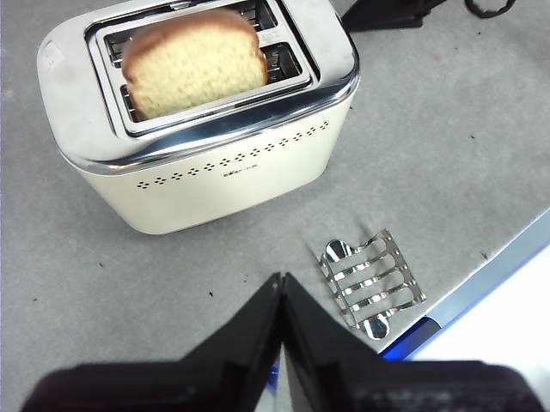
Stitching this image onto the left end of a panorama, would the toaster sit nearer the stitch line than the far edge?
no
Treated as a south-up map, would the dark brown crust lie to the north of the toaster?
no
